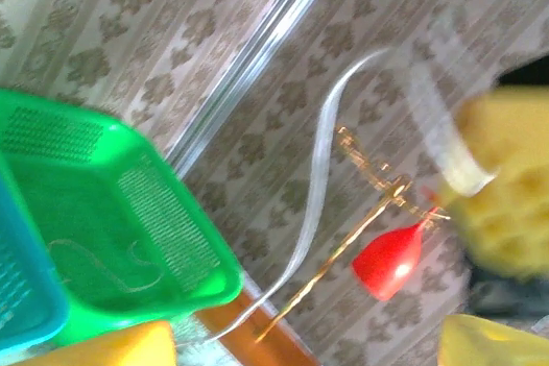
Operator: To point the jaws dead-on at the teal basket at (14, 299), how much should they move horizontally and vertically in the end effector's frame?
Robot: left: 0.251 meters and down: 0.167 meters
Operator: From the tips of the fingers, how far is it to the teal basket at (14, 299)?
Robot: 0.363 meters
